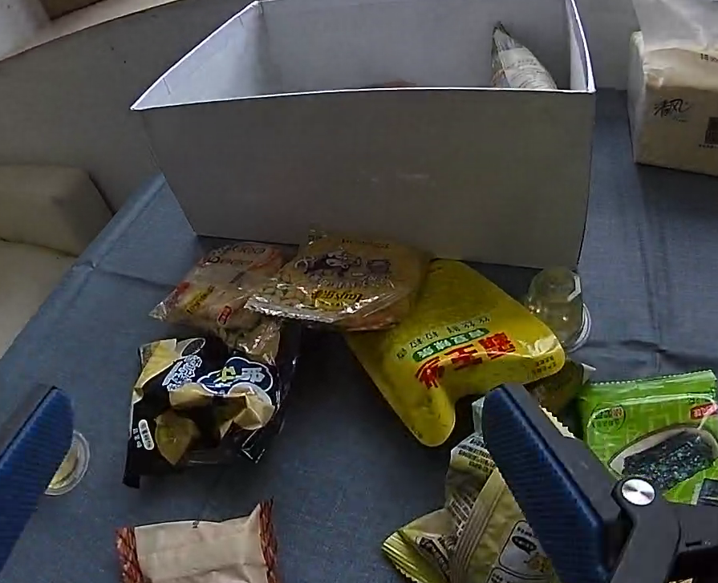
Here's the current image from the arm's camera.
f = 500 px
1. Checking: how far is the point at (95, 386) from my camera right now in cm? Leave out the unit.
29.3
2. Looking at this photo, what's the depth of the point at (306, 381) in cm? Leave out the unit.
27.4
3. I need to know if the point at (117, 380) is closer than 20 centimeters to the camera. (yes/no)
No
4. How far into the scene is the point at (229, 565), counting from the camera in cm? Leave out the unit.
19.0
